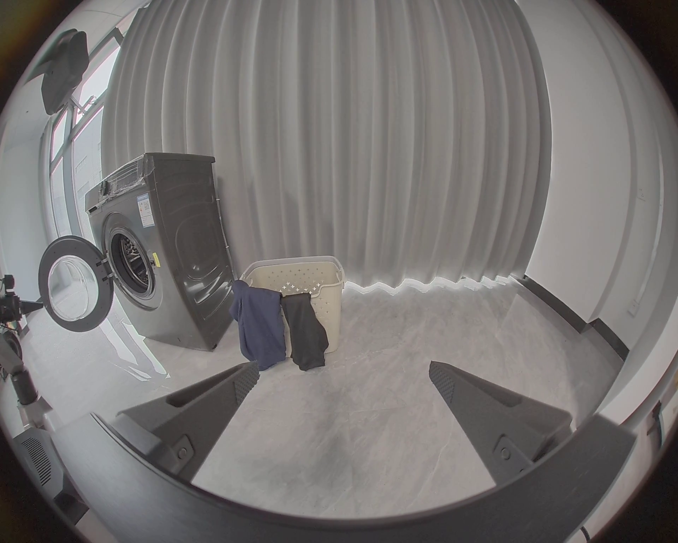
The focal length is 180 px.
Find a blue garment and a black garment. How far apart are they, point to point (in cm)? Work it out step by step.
Blue garment: pixel (255, 308), depth ~ 54.0 cm
Black garment: pixel (307, 332), depth ~ 58.9 cm
Gap across the image ~ 18.0 cm
Depth gap = 58.9 - 54.0 = 4.9 cm
Straight-line distance = sqrt(gap across the image**2 + depth gap**2) = sqrt(18.0**2 + 4.9**2) = 18.7 cm
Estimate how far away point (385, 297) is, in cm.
113.3
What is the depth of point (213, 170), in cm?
71.5
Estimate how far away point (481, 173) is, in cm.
84.7
